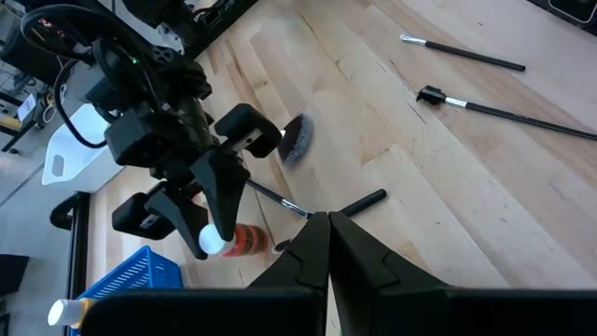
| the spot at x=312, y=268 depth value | 6.5 cm |
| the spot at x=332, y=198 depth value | 33.2 cm |
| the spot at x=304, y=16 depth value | 47.7 cm |
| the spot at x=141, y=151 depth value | 26.7 cm |
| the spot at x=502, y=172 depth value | 25.8 cm |
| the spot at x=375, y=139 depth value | 33.2 cm |
